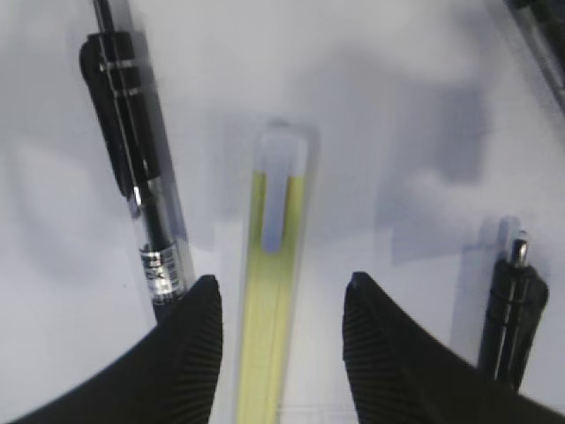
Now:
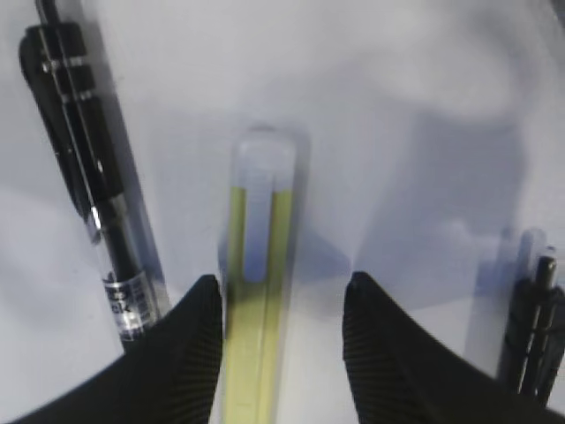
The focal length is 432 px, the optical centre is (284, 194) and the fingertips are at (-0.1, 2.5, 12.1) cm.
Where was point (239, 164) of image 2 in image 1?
[260, 153]
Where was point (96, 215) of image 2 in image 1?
[137, 193]
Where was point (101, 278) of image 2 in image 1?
[139, 248]
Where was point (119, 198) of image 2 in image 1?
[156, 180]
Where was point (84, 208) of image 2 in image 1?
[128, 188]
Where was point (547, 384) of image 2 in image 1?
[524, 353]
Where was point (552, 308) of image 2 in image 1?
[525, 283]
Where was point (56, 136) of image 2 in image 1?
[107, 126]
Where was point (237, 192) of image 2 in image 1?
[258, 176]
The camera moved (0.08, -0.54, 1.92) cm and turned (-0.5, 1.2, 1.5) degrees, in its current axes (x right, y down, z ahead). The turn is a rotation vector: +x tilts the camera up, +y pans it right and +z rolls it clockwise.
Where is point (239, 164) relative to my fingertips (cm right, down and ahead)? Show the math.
Match in image 1: (260, 153)
Lens distortion: small
Corrected for the turn = (260, 153) rotated by (0.5, -1.2, -1.5) degrees = (250, 150)
Disparity in y = 150 − 164 = -14 px
Pixels from centre = 150 − 194 = -44 px
Depth = (focal length × move down − pixels from centre × move ahead) / disparity = (432 × (-0.54) − (-44) × 1.92) / (-14) = (-233.28 − (-84.48)) / (-14) = -148.8 / (-14) = 10.6 cm
Right of the camera = (x − centre x) × depth / focal length = (239 − 284) × 10.6 / 432 = -1.1 cm
Down from the camera = (y − centre y) × depth / focal length = (164 − 194) × 10.6 / 432 = -0.7 cm
From the fingertips = (right, down, depth) − fingertips = (-1.1, -0.7, 10.6) − (-0.1, 2.5, 12.1) = (-1.0, -3.2, -1.5) cm
Between the fingers? no
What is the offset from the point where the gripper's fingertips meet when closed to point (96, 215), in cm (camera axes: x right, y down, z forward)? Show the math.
Match in image 1: (137, 193)
Lens distortion: small
Corrected for the turn = (137, 193) rotated by (0.5, -1.2, -1.5) degrees = (127, 193)
Disparity in x = 127 − 96 = 31 px
Pixels from centre = 127 − 284 = -157 px
Depth = (focal length × move right − pixels from centre × move ahead) / disparity = (432 × 0.08 − (-157) × 1.92) / 31 = (34.56 − (-301.44)) / 31 = 336 / 31 = 10.8 cm
Right of the camera = (x − centre x) × depth / focal length = (96 − 284) × 10.8 / 432 = -4.7 cm
Down from the camera = (y − centre y) × depth / focal length = (215 − 194) × 10.8 / 432 = 0.5 cm
From the fingertips = (right, down, depth) − fingertips = (-4.7, 0.5, 10.8) − (-0.1, 2.5, 12.1) = (-4.6, -2.0, -1.3) cm
Between the fingers? no
